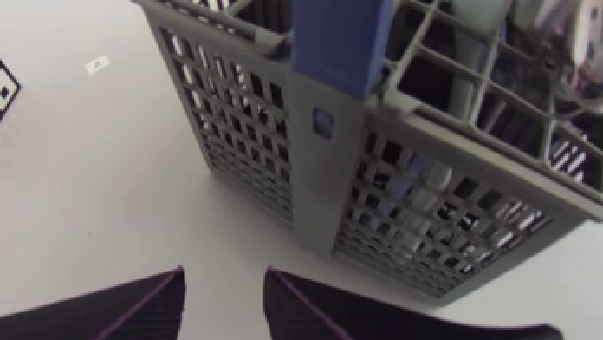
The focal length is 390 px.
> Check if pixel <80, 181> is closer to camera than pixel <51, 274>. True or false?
False
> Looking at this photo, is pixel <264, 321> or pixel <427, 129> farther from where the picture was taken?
Pixel <264, 321>
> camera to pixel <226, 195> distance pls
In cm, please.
Approximately 20.3 cm
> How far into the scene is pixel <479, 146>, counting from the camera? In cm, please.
Approximately 9.1 cm
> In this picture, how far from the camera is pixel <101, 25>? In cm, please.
Approximately 28.0 cm
